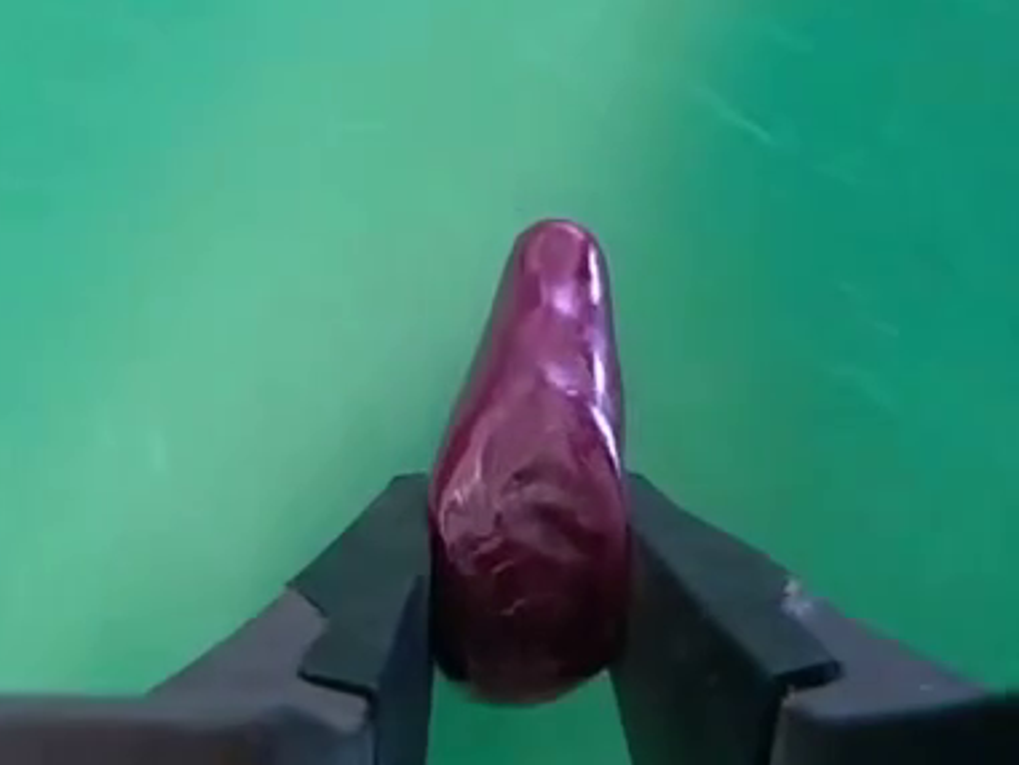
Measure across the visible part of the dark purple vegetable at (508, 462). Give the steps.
True span ≈ 2.0 cm
Opposite edges: (436, 464), (618, 461)
Apparent span = √((618 - 436)² + (464 - 461)²) = 182 px
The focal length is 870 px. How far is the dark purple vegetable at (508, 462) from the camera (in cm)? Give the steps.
Depth = focal length × true span / apparent span = 870 × 2.0 / 182 = 9.6 cm
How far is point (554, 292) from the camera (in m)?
0.10
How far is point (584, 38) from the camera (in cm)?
15.9
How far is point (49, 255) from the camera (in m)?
0.14
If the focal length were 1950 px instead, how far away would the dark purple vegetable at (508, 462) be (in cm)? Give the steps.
Depth = focal length × true span / apparent span = 1950 × 2.0 / 182 = 21.4 cm
